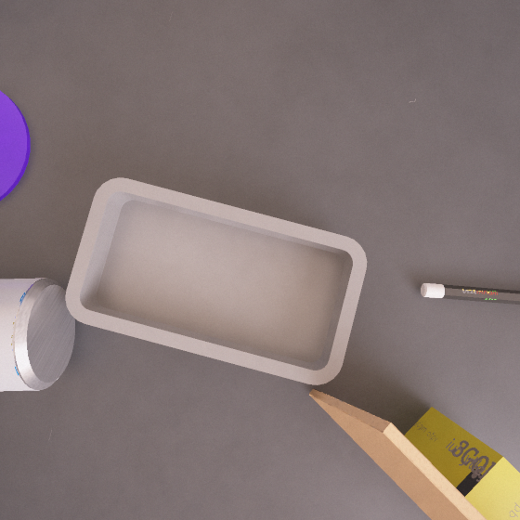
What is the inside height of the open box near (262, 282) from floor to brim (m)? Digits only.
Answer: 0.026
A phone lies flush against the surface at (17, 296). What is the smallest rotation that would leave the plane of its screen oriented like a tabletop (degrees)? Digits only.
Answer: 43
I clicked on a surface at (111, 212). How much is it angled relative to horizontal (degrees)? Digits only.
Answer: 90
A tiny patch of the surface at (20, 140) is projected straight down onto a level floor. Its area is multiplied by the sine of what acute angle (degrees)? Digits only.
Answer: 90
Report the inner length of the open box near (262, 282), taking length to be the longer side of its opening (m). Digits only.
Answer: 0.156
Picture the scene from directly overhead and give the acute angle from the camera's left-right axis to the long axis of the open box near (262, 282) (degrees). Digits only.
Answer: 15
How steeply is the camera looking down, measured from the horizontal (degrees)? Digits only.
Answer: 86
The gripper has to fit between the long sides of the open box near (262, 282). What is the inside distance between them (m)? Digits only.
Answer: 0.075
